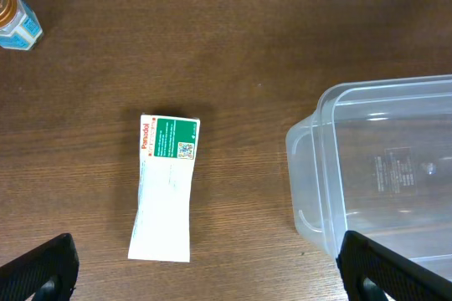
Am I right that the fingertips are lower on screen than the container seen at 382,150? yes
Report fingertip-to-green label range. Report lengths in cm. 15.0 cm
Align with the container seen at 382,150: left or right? right
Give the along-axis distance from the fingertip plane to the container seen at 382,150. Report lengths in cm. 17.8 cm
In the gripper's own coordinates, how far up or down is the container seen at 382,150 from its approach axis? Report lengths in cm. down by 4.8 cm
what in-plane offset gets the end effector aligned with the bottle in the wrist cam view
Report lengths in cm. left by 16.5 cm and up by 7.3 cm
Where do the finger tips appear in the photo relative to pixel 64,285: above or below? above
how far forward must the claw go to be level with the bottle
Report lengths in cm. 16.7 cm
